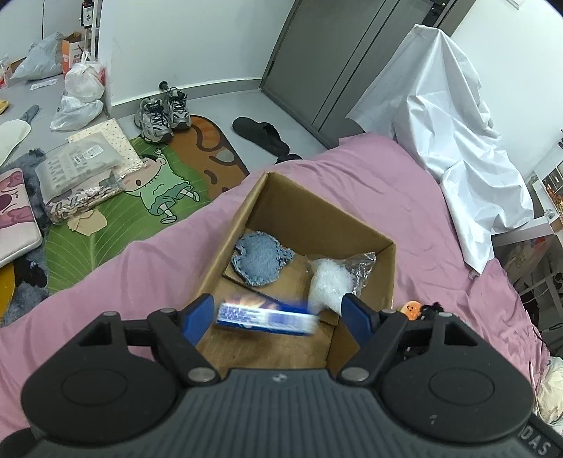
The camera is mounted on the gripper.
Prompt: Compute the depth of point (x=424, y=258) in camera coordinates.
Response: About 401mm from the camera.

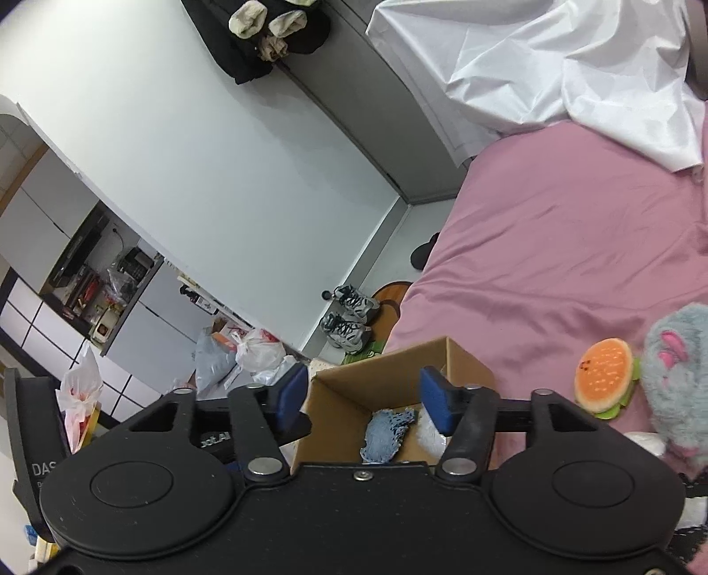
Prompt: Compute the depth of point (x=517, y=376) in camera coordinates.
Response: About 269mm from the camera.

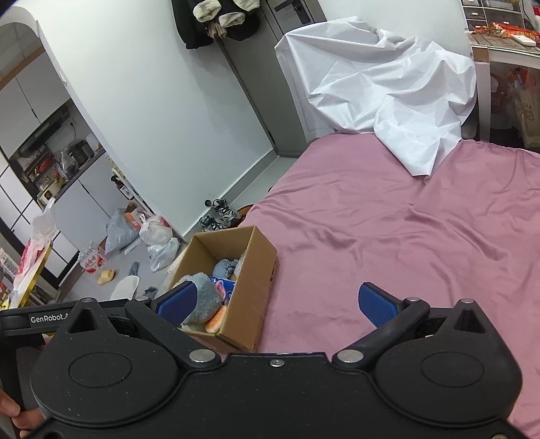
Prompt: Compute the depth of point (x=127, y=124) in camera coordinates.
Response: About 1107mm from the camera.

